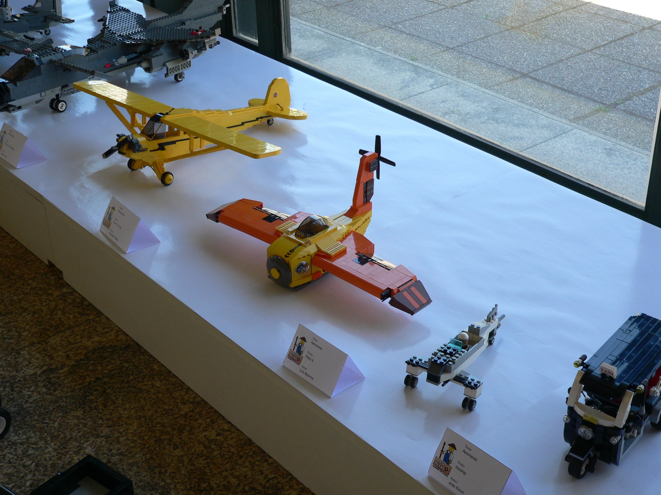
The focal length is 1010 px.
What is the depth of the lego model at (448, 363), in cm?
127.0
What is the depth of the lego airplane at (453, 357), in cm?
127.0
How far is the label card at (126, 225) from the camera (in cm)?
157.3
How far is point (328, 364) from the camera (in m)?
1.243
